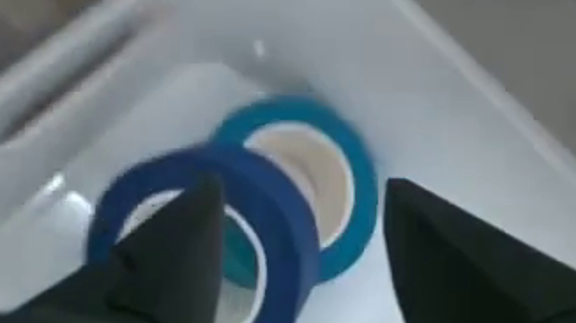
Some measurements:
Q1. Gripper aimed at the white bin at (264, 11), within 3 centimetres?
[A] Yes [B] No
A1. A

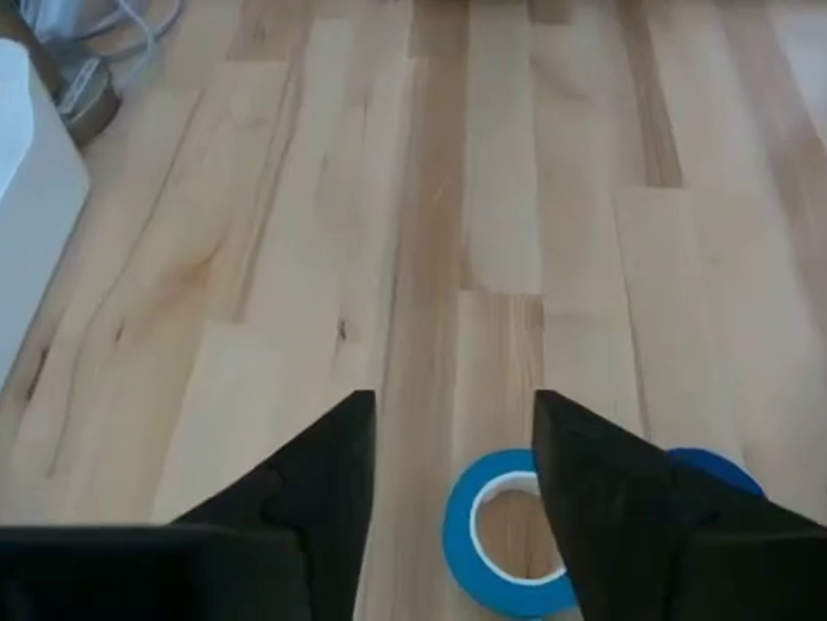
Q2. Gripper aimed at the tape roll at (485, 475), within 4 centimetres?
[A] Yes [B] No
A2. B

